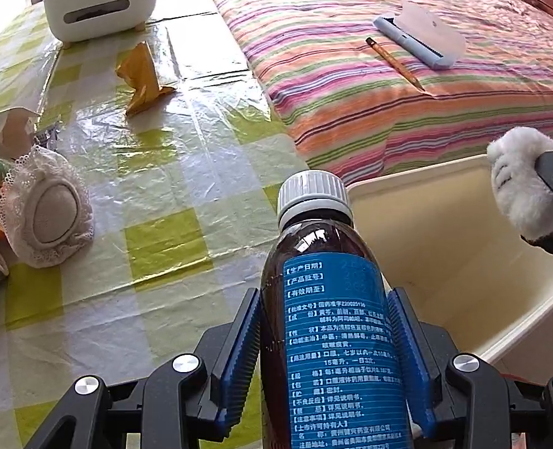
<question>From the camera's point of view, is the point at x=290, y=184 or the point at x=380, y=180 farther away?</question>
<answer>The point at x=380, y=180 is the more distant one.</answer>
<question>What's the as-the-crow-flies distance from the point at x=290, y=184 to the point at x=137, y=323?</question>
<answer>I get 13.9 cm.</answer>
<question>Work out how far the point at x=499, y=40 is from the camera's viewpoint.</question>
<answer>Depth: 61.9 cm.</answer>
